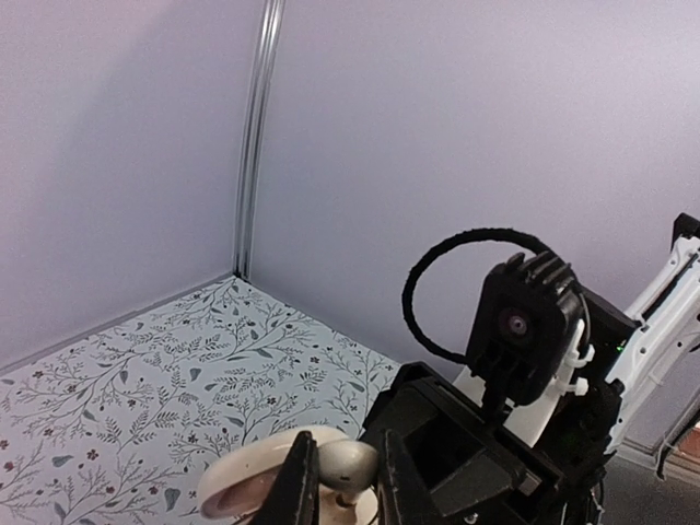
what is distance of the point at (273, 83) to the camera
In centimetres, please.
Approximately 73.0 cm.

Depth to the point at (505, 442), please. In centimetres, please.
It's roughly 14.2 cm from the lens.

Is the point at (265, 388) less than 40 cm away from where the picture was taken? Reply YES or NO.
NO.

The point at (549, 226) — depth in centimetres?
53.3 cm or so.

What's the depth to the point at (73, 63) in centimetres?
Roughly 40.0 cm.

